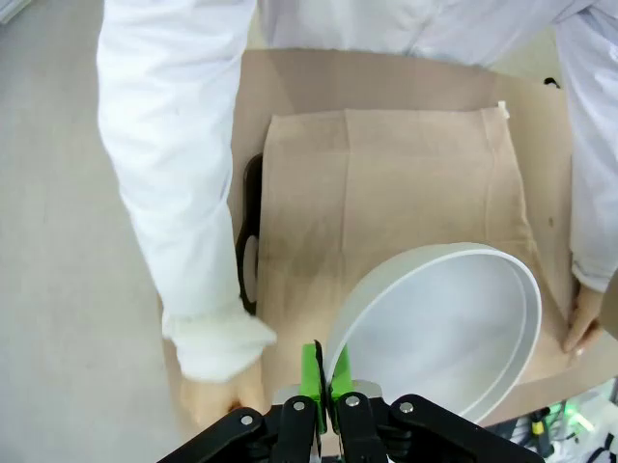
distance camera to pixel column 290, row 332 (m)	0.457
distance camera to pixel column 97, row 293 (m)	1.088
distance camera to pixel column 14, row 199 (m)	1.027
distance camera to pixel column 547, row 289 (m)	0.542
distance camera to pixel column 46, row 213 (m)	1.044
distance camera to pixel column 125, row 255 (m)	1.119
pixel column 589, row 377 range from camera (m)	0.608
